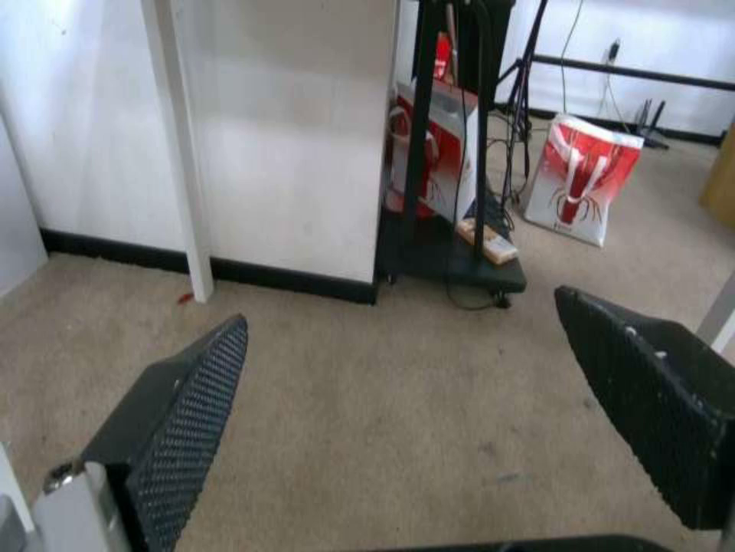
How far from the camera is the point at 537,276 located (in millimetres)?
1169

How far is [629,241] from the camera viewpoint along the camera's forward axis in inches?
55.99

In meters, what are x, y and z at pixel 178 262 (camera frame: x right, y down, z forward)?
(-0.504, -0.044, 0.974)

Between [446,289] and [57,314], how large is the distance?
961 millimetres

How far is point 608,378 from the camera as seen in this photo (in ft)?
0.306

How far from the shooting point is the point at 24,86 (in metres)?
0.811

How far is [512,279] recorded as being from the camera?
0.996 m

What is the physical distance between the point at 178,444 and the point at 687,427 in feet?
0.338

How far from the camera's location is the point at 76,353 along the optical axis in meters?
0.769

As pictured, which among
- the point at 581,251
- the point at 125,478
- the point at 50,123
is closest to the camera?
the point at 125,478

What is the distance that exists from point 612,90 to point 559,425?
254.3 centimetres

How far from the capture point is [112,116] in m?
0.830

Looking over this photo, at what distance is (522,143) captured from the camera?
83.10 inches

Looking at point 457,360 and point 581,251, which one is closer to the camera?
point 457,360

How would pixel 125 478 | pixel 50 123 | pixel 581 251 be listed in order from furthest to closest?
pixel 581 251
pixel 50 123
pixel 125 478

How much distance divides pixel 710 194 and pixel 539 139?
0.875 metres

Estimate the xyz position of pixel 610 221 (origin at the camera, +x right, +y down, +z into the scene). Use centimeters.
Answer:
(98.4, -19.5, 152.7)

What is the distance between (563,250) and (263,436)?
3.670ft

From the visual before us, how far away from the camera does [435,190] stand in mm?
1087

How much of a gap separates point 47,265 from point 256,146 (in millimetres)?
623

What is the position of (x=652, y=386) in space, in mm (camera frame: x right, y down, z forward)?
(59, 16, 79)

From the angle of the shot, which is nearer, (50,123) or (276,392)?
(276,392)

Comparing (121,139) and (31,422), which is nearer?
(31,422)
